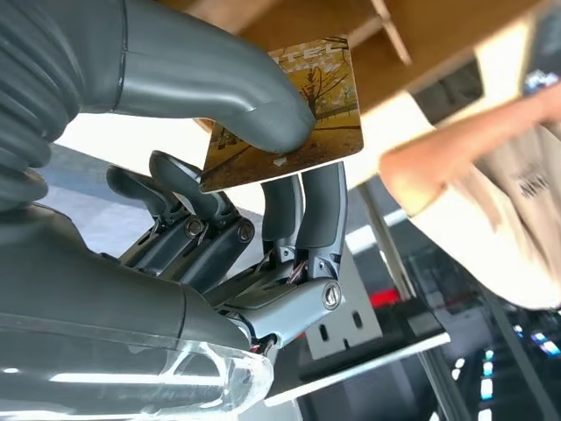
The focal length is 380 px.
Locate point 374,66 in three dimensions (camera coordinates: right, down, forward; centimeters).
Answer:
(4.9, -7.4, 19.3)

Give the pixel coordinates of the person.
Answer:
[546, 194]

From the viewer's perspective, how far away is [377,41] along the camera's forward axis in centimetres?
19.5

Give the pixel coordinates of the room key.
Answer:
[334, 112]

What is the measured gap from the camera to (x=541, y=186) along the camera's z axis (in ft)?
1.99

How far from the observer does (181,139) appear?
0.37 metres

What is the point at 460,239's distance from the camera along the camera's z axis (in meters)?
0.54

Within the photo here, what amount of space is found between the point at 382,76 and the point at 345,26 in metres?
0.03

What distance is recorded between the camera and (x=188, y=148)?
390 millimetres

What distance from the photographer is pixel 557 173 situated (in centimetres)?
61.6

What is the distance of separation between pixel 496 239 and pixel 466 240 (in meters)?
0.04

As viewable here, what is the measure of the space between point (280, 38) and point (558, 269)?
618 millimetres

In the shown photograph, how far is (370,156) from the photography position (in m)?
0.57

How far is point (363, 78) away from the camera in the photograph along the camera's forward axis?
19.4 cm

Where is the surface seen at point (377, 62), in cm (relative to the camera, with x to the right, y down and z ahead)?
(5.0, -7.6, 19.2)
